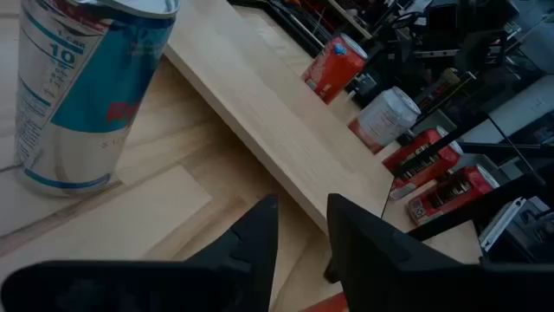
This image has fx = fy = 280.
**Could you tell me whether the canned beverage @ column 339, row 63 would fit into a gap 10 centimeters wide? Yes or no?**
Yes.

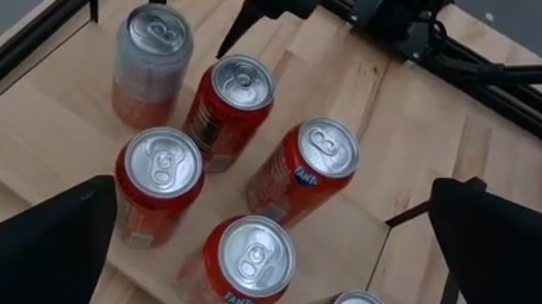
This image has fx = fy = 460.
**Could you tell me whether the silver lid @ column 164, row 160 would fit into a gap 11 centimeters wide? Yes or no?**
Yes.

